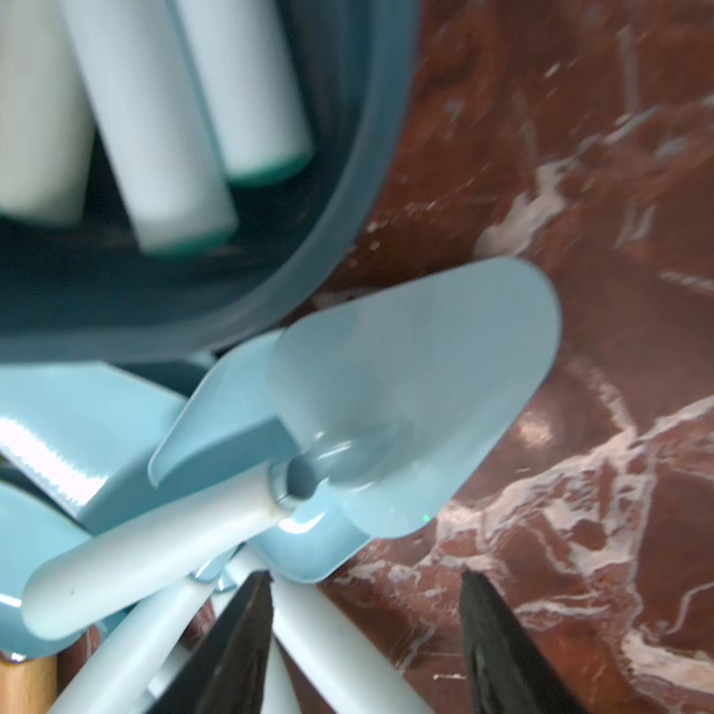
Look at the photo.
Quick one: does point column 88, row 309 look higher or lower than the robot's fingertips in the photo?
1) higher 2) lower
1
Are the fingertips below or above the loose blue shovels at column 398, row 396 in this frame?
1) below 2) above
1
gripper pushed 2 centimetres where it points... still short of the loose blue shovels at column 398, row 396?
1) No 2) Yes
2
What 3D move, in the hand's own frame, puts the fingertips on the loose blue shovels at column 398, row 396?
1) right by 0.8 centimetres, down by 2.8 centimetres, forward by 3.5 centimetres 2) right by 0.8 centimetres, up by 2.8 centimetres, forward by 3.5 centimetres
2
